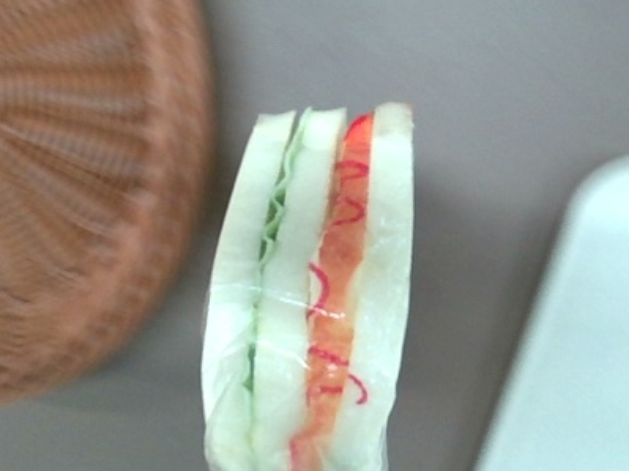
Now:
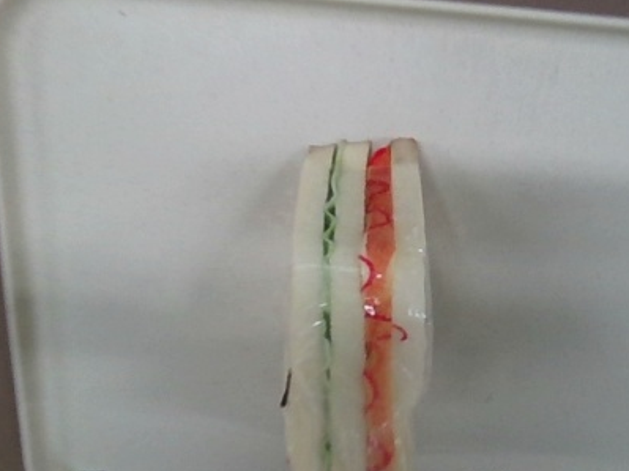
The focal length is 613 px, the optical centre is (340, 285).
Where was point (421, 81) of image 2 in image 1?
out of view
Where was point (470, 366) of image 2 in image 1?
out of view
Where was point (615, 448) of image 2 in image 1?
out of view
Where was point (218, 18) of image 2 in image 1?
out of view
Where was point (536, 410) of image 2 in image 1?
out of view
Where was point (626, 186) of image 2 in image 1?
out of view
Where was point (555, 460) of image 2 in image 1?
out of view
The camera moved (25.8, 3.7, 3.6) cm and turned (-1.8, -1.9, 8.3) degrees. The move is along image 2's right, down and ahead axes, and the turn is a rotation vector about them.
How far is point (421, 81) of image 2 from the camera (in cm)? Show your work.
In image 1: out of view, so can't triangulate
Estimated depth ≈ 24.9 cm
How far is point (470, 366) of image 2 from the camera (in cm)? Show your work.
In image 1: out of view, so can't triangulate
Estimated depth ≈ 29.3 cm
